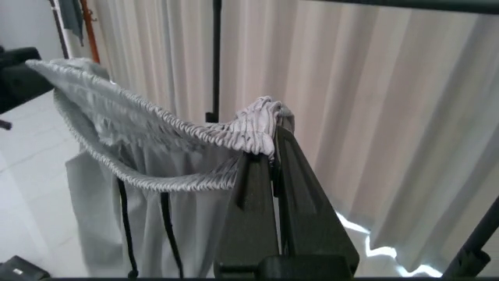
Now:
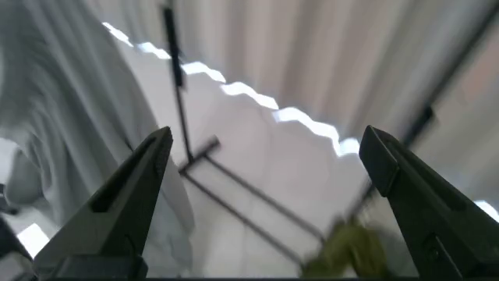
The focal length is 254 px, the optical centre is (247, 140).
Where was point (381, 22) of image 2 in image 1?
[410, 132]
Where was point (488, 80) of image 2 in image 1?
out of view
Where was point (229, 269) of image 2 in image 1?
out of view
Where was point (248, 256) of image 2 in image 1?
out of view
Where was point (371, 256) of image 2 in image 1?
out of view
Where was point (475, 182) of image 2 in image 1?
out of view
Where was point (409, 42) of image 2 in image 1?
[441, 153]
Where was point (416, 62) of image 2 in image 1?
[451, 173]
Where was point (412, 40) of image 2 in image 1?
[443, 151]
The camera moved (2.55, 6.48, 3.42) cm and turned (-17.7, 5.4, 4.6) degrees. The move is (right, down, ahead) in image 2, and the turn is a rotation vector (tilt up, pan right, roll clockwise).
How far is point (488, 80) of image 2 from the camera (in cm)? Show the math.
Same point in image 1: out of view, so can't triangulate
Depth by eye ≈ 90.5 cm
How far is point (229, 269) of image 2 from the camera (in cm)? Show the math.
Same point in image 1: out of view, so can't triangulate
Depth by eye ≈ 93.5 cm
